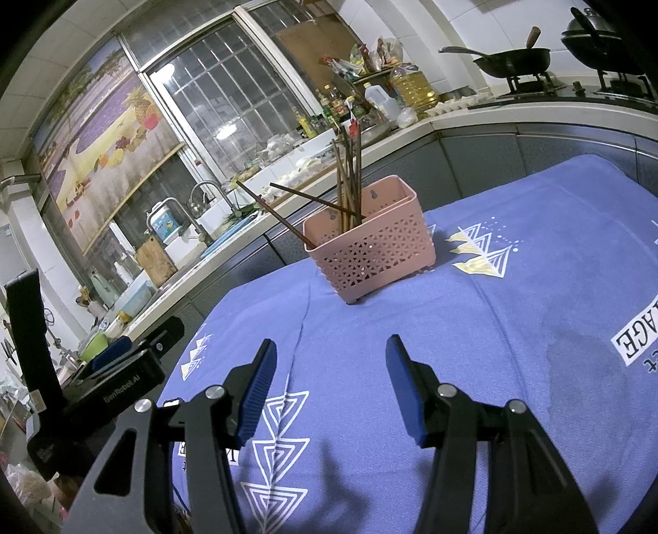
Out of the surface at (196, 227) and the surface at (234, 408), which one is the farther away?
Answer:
The surface at (196, 227)
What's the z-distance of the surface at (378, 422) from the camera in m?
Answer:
0.214 metres
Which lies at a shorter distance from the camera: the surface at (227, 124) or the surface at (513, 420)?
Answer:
The surface at (513, 420)
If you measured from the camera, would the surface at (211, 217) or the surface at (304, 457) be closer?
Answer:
The surface at (304, 457)
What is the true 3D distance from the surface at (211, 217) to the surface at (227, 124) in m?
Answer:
0.615 metres
